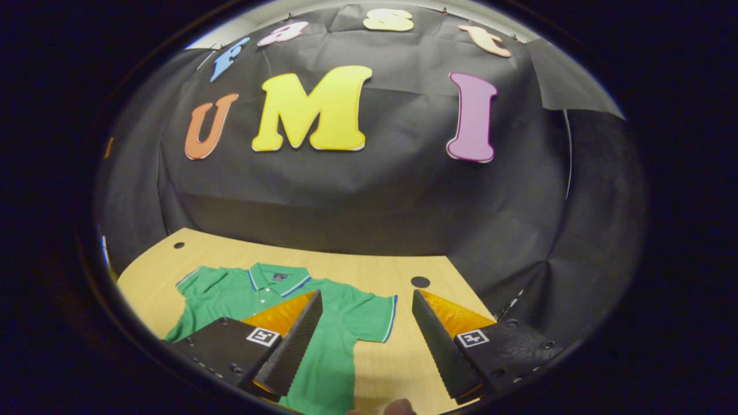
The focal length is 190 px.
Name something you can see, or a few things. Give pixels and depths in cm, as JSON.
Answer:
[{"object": "flat green polo shirt", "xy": [340, 323], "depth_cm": 30.5}]

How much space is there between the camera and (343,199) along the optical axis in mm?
511

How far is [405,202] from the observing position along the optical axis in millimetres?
524

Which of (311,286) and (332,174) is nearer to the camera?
(311,286)

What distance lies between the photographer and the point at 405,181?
497 mm

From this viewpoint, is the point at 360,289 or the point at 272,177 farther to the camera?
the point at 272,177

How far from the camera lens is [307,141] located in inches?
18.13

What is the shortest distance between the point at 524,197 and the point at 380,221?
0.508 m

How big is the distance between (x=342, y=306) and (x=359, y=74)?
2.290 feet

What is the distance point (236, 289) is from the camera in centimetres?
31.9

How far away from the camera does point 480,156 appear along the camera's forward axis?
452mm

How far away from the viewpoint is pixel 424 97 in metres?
0.410

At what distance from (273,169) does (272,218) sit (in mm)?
172

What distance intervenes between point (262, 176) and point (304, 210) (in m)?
0.178

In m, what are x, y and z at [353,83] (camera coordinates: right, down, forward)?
(-0.049, -0.421, 0.406)

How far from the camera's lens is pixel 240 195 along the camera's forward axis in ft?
1.613

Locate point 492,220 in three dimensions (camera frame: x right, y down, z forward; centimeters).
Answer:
(41.0, 3.0, 52.3)
